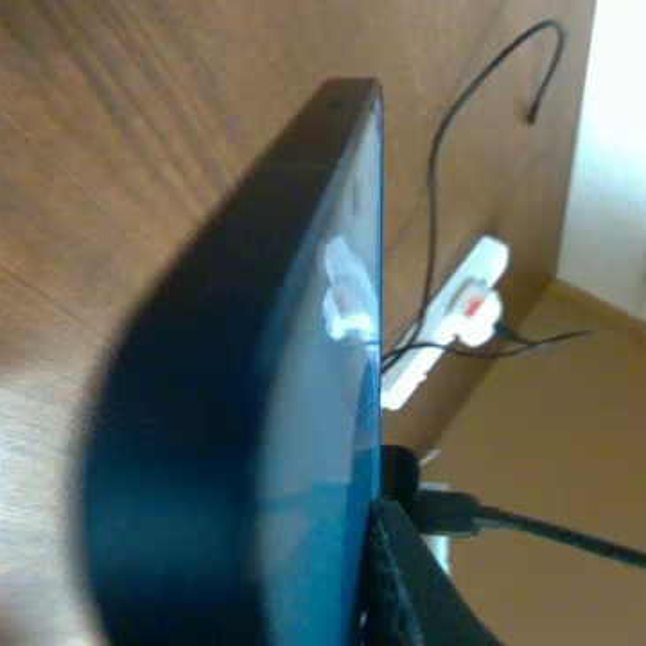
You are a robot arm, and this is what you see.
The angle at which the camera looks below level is 28 deg.
